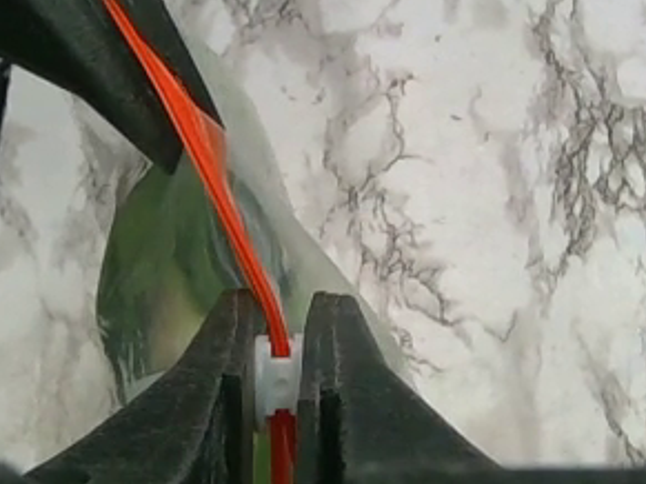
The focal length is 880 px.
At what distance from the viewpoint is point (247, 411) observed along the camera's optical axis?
93 millimetres

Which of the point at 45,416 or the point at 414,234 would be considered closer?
the point at 45,416

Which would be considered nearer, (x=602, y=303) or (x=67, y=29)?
(x=67, y=29)

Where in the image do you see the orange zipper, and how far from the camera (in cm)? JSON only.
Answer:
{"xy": [196, 163], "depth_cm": 15.5}

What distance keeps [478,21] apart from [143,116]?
38.6 cm

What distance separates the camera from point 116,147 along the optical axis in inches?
17.87

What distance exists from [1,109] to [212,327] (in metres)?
0.378

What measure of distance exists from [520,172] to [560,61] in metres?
0.081

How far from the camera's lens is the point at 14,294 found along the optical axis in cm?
41.5

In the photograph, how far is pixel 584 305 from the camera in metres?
0.428

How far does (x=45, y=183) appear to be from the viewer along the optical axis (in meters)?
0.442

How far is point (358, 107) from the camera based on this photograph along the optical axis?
18.59 inches

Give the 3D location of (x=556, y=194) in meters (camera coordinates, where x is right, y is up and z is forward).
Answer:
(0.122, 0.025, 0.455)

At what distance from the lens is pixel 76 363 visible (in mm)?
402

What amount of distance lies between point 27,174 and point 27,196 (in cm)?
1.3

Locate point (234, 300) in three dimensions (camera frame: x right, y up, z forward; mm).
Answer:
(-14, -9, 136)

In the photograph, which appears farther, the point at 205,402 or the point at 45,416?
the point at 45,416

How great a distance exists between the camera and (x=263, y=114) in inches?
18.38
